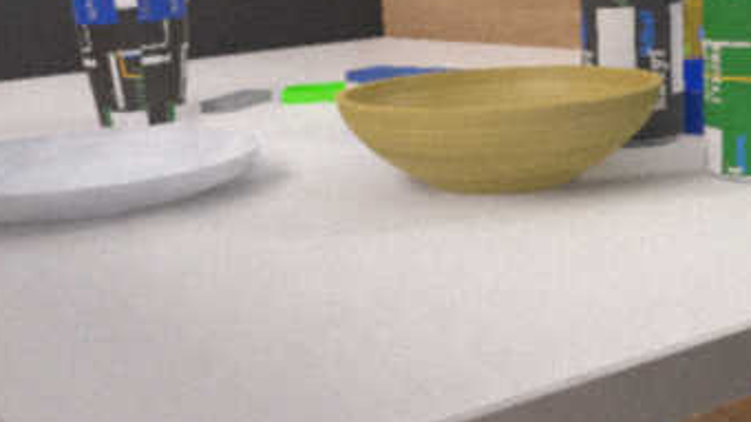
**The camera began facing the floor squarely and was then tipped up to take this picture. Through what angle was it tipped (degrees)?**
77°

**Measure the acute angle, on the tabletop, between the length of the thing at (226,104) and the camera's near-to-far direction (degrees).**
24°

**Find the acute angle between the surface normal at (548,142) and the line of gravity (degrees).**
53°

